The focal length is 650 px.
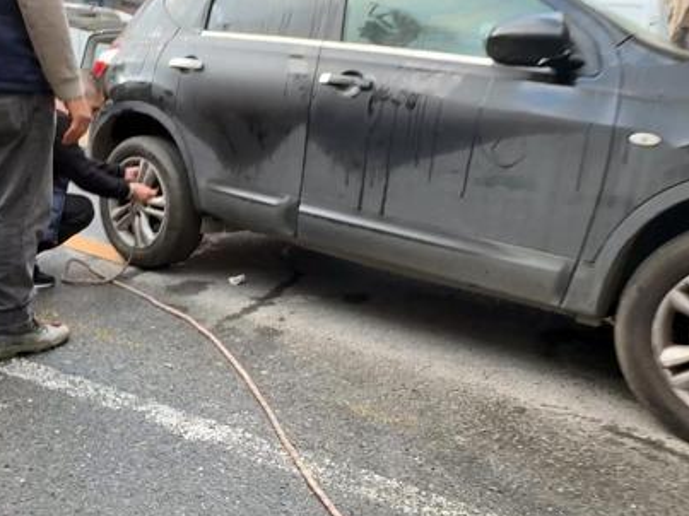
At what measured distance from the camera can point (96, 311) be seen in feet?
9.90

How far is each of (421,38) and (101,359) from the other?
1.83 m

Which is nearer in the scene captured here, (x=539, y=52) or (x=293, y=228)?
(x=539, y=52)

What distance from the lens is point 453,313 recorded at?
3.31 meters

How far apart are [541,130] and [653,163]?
15.5 inches

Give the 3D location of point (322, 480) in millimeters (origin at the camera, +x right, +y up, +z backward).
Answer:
(-65, -647, -1911)

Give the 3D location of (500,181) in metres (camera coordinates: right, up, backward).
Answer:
(0.59, 0.29, -2.48)

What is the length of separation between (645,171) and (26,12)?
2.16 m

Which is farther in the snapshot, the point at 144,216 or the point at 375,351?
the point at 144,216

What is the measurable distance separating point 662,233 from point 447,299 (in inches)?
52.2

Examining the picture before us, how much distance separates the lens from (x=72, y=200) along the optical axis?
3354 millimetres

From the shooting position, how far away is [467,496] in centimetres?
190

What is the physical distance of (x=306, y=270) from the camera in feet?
12.5

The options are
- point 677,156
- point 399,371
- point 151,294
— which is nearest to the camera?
point 677,156

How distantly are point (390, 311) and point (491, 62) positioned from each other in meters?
1.32

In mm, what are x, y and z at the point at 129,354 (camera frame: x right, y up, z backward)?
(-862, -385, -2614)

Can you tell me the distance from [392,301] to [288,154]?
3.18ft

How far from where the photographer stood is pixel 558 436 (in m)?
2.26

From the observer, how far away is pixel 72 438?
204 cm

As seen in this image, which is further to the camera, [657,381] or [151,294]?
[151,294]

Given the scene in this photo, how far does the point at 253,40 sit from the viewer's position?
314cm

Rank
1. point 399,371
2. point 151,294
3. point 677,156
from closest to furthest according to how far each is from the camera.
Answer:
point 677,156
point 399,371
point 151,294

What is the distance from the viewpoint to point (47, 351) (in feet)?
8.52
